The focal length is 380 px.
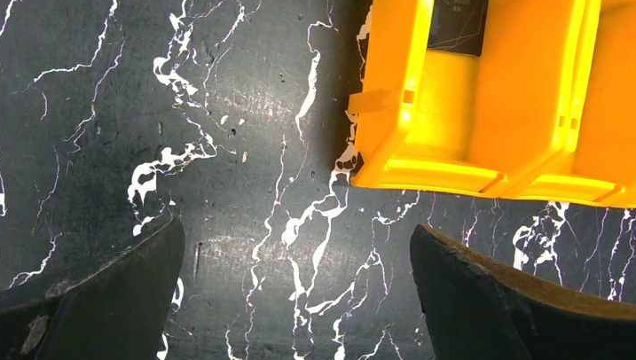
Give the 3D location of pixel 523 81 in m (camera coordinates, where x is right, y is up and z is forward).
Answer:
(0.143, 0.069, 0.272)

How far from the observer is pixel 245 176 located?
263 mm

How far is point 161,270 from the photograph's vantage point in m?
0.124

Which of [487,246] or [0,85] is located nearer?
[0,85]

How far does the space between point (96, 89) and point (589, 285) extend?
1.527 feet

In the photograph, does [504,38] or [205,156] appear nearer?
[205,156]

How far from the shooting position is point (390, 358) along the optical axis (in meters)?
0.319

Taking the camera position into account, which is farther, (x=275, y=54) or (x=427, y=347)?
(x=427, y=347)

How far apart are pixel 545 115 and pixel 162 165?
0.250 m

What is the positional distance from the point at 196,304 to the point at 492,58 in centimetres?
28.6

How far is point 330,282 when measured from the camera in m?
0.293

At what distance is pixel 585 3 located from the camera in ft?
0.803

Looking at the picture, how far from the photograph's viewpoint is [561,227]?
0.368m

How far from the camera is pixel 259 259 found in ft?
0.894

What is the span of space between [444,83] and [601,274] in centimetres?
26.7

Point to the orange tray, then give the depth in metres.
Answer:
[498, 118], 0.291 metres

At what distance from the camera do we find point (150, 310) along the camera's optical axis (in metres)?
0.115

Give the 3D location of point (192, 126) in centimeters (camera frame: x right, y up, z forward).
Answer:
(-8.2, 3.5, 24.8)
